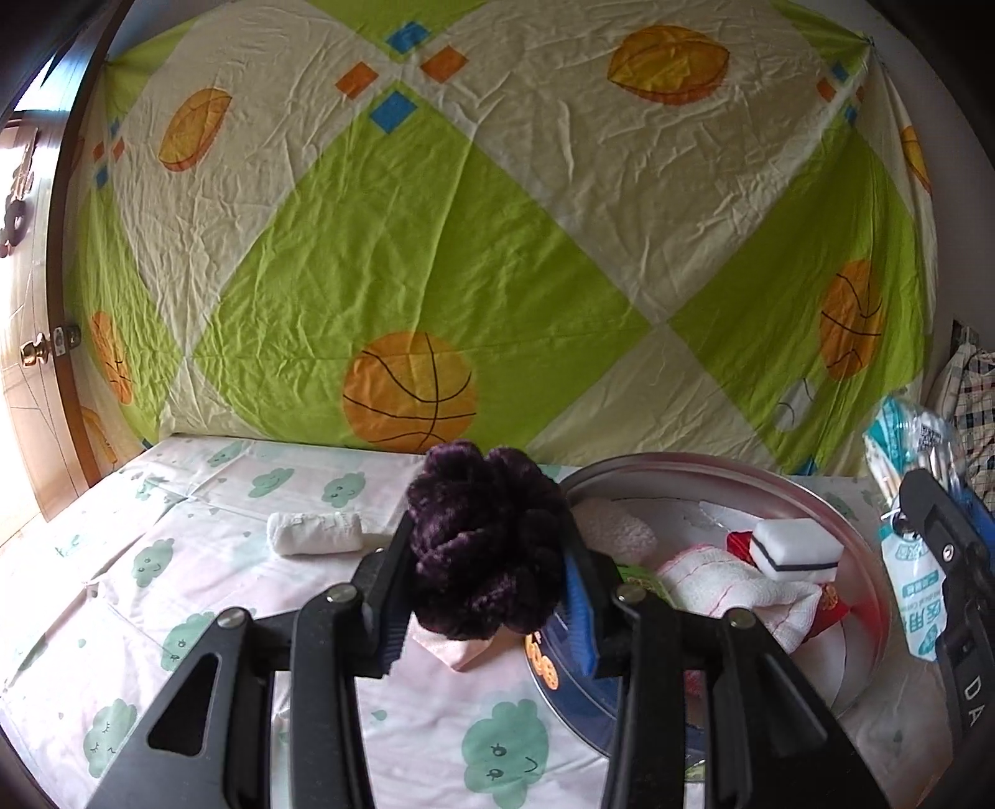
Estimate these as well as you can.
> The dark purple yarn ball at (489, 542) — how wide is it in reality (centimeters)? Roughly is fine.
I'd estimate 4 centimeters.
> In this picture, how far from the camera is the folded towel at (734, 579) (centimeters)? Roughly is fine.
18 centimeters.
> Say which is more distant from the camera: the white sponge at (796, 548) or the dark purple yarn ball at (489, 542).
The white sponge is the more distant one.
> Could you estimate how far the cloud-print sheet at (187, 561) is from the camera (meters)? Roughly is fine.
Roughly 0.24 meters.
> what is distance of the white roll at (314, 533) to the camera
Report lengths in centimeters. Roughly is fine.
27 centimeters, roughly.
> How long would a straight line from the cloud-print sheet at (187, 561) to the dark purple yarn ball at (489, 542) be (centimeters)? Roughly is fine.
I get 32 centimeters.
